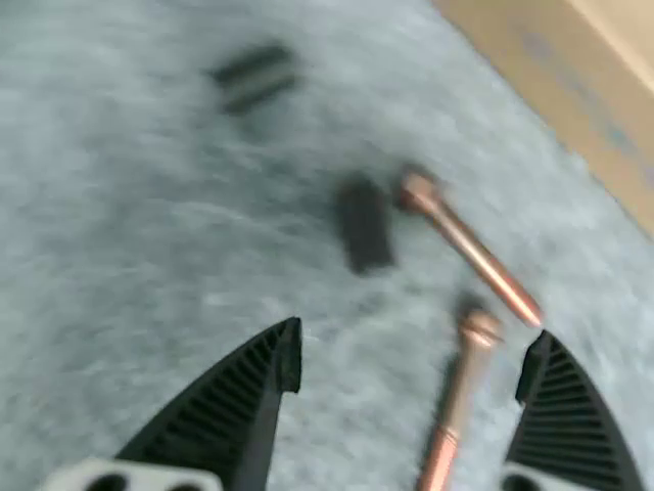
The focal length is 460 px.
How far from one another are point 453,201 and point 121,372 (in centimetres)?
14.6

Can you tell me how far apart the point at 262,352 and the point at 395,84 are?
0.136m

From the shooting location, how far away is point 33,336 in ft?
0.554

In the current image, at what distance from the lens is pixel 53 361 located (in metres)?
0.168

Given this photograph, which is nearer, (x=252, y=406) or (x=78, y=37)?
(x=252, y=406)

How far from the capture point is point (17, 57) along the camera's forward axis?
184mm

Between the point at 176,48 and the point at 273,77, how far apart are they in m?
0.048

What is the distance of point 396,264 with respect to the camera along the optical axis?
0.186 meters

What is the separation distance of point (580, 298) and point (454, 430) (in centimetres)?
7.6

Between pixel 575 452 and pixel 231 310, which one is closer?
pixel 575 452

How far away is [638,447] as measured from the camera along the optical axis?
7.28 inches

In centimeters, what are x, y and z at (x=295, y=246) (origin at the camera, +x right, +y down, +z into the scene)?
(-1.7, 0.0, 18.4)

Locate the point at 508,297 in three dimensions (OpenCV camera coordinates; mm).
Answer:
(67, 20, 183)

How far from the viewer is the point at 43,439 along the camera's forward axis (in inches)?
6.46

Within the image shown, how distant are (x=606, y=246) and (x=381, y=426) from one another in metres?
0.121

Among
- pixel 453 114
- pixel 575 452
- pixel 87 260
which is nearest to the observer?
pixel 575 452

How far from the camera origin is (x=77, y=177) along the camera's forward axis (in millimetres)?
179

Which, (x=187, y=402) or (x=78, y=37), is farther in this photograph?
(x=78, y=37)

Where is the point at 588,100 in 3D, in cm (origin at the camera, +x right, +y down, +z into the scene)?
(9.5, -5.5, 17.6)

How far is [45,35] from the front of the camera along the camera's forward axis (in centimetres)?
18.6

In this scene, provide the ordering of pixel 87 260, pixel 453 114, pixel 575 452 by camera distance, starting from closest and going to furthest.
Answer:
pixel 575 452 → pixel 87 260 → pixel 453 114

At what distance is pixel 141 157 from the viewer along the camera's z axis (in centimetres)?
18.3

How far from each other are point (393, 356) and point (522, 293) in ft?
0.186
